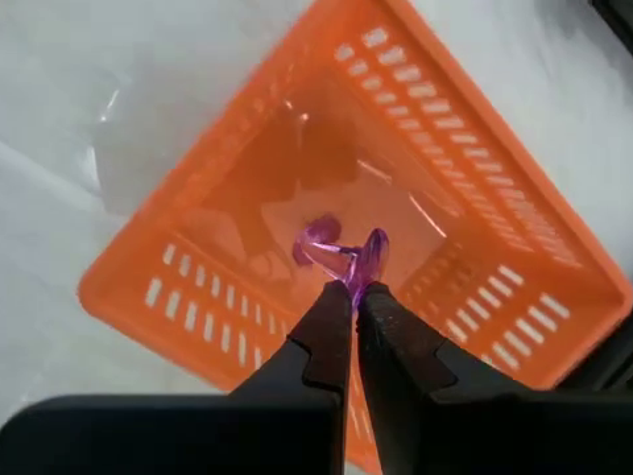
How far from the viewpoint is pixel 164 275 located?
142 millimetres

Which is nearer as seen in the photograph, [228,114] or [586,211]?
[228,114]

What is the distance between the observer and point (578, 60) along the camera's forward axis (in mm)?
184

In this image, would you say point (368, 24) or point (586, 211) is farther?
point (586, 211)

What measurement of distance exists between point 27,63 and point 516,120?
0.188 m

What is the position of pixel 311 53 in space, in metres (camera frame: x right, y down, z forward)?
(-0.001, -0.058, 0.135)

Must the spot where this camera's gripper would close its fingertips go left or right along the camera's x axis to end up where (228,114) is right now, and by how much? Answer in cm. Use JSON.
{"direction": "left", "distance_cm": 3.2}

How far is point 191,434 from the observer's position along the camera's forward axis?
3.4cm

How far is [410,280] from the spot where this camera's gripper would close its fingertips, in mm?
95

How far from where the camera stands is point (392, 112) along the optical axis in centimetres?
15.9

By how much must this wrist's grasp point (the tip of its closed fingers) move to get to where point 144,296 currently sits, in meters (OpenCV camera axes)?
(-0.062, -0.001, 0.018)

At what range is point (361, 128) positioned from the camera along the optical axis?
0.168m

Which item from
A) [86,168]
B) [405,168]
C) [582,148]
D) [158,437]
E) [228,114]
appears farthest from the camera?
[582,148]

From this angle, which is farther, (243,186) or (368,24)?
(243,186)

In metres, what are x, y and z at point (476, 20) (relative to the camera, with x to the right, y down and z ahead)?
(0.064, -0.086, 0.168)

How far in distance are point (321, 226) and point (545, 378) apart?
103 millimetres

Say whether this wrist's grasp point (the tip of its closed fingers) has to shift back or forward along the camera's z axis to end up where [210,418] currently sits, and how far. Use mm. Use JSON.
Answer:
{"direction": "back", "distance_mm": 75}

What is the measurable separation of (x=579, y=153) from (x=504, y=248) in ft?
0.191

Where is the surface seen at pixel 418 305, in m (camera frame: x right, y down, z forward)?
(0.049, 0.032, 0.204)

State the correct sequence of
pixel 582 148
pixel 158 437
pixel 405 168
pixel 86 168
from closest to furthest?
pixel 158 437, pixel 86 168, pixel 405 168, pixel 582 148

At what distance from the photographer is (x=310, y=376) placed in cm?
6.3

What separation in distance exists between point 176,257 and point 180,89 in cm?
6.0

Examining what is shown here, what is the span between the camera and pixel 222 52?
151 mm

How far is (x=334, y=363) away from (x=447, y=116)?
0.095 metres

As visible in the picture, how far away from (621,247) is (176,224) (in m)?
0.223

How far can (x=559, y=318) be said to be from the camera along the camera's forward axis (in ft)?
0.552

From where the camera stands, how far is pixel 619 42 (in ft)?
0.608
